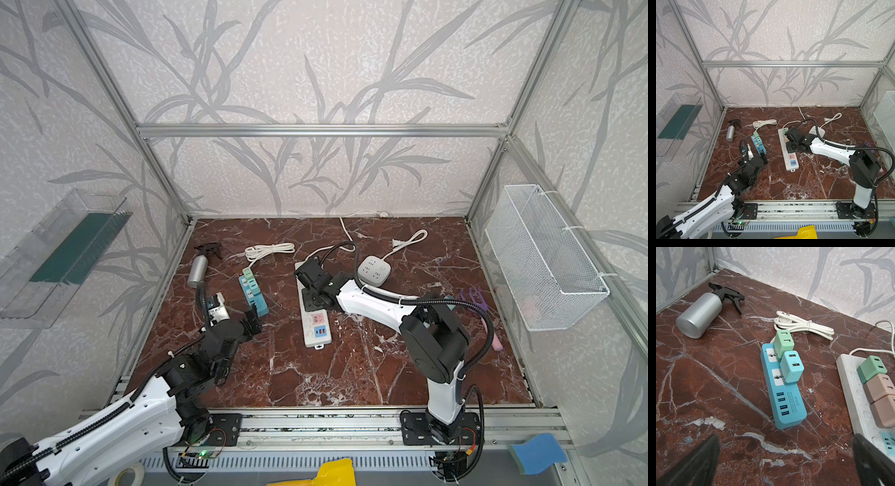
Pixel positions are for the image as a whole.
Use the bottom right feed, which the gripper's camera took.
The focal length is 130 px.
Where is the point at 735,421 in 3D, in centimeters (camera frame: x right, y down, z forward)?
(-6.4, 8.4, 22.5)

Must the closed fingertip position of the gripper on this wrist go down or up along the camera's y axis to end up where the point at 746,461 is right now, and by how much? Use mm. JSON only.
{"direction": "down", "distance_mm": 78}

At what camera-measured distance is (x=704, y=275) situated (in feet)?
1.75

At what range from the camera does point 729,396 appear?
246 mm

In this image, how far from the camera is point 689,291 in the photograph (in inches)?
15.47

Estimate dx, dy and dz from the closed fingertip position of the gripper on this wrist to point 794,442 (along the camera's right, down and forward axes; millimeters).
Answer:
(25, 67, 127)

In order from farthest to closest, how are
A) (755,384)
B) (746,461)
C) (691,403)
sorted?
(755,384) → (691,403) → (746,461)

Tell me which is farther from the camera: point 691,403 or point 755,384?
point 755,384

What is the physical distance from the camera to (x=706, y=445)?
8.5 cm

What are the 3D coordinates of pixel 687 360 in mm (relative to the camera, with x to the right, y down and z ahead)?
(-168, -11, 272)

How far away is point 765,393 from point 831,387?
0.15 meters

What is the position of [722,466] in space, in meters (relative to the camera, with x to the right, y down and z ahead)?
(-0.071, 0.128, 0.191)

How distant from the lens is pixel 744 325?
0.36 metres

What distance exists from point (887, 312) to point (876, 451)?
61.7 centimetres

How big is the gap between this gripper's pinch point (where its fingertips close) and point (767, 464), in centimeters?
13.6

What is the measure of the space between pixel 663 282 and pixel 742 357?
33.2 cm

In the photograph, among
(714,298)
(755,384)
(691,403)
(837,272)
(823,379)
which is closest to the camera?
(691,403)

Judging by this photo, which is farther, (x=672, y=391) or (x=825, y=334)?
(x=825, y=334)

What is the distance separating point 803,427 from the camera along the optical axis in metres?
0.24

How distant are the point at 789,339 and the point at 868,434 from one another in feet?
0.67

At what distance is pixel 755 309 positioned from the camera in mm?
406

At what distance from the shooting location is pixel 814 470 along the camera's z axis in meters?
0.20

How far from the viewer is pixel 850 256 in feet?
1.35

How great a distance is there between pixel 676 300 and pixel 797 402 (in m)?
0.38

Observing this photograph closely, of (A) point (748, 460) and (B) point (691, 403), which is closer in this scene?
(A) point (748, 460)

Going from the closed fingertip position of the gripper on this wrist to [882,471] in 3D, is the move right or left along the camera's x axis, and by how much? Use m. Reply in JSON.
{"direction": "right", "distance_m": 0.045}

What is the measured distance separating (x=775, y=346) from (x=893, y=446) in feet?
0.87
